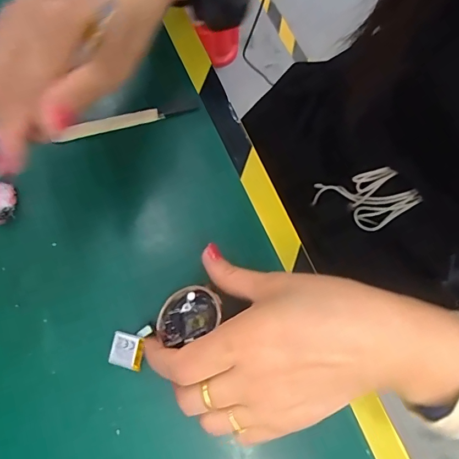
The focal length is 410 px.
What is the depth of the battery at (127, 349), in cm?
25.6
